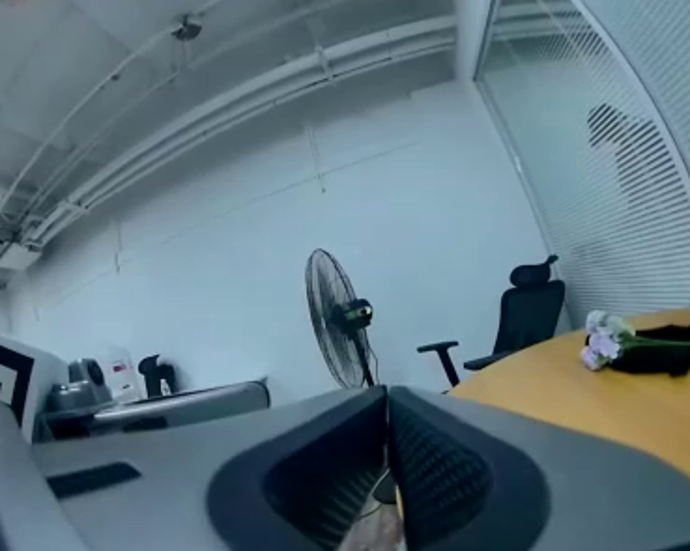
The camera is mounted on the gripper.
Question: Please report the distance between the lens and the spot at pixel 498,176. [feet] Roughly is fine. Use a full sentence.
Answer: From the viewpoint of this photo, the spot at pixel 498,176 is 6 feet away.

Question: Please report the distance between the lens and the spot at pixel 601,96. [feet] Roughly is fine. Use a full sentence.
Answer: From the viewpoint of this photo, the spot at pixel 601,96 is 2 feet away.

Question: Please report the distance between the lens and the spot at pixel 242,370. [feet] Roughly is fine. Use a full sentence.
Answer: From the viewpoint of this photo, the spot at pixel 242,370 is 7 feet away.

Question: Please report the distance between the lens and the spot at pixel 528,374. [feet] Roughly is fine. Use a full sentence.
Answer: From the viewpoint of this photo, the spot at pixel 528,374 is 2 feet away.

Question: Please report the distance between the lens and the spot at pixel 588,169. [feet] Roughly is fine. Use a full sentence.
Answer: From the viewpoint of this photo, the spot at pixel 588,169 is 3 feet away.

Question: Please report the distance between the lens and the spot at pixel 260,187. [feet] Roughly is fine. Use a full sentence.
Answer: From the viewpoint of this photo, the spot at pixel 260,187 is 7 feet away.

